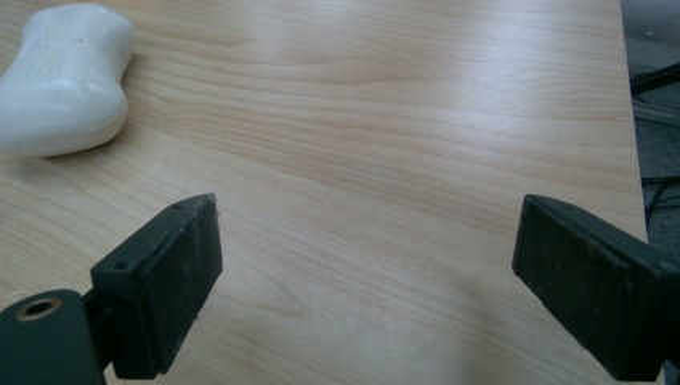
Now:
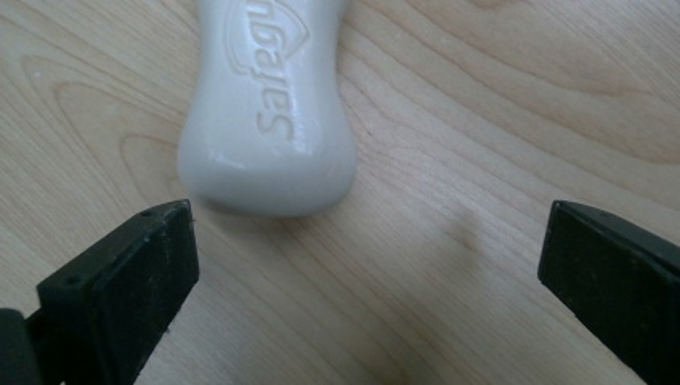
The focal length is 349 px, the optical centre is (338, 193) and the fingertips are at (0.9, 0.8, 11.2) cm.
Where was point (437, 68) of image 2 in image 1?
[203, 74]
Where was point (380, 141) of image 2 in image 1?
[164, 113]
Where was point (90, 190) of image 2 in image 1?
out of view
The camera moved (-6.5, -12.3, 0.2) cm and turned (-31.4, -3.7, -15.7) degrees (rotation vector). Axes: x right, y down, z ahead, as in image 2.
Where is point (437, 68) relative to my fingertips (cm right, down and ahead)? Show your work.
In image 1: (203, 74)
Lens distortion: small
With the camera's turn undone = (203, 74) rotated by (31.4, 3.7, 15.7) degrees = (256, -271)
Parallax in y = -271 − 68 = -339 px
Pixels from centre = -271 − 193 = -464 px
Depth = (focal length × move down − pixels from centre × move ahead) / parallax = (349 × (-12.3) − (-464) × 0.2) / (-339) = (-4292.7 − (-92.8)) / (-339) = -4199.9 / (-339) = 12.4 cm
Right of the camera = (x − centre x) × depth / focal length = (437 − 338) × 12.4 / 349 = 3.5 cm
Down from the camera = (y − centre y) × depth / focal length = (68 − 193) × 12.4 / 349 = -4.4 cm
Offset = (right, down, depth) − fingertips = (3.5, -4.4, 12.4) − (0.9, 0.8, 11.2) = (2.6, -5.2, 1.2) cm
Between the fingers? no
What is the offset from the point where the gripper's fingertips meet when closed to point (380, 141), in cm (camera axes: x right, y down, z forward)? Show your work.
In image 1: (164, 113)
Lens distortion: small
With the camera's turn undone = (164, 113) rotated by (31.4, 3.7, 15.7) degrees = (198, -205)
Parallax in y = -205 − 141 = -346 px
Pixels from centre = -205 − 193 = -398 px
Depth = (focal length × move down − pixels from centre × move ahead) / parallax = (349 × (-12.3) − (-398) × 0.2) / (-346) = (-4292.7 − (-79.6)) / (-346) = -4213.1 / (-346) = 12.2 cm
Right of the camera = (x − centre x) × depth / focal length = (380 − 338) × 12.2 / 349 = 1.5 cm
Down from the camera = (y − centre y) × depth / focal length = (141 − 193) × 12.2 / 349 = -1.8 cm
Offset = (right, down, depth) − fingertips = (1.5, -1.8, 12.2) − (0.9, 0.8, 11.2) = (0.6, -2.6, 1.0) cm
Between the fingers? no
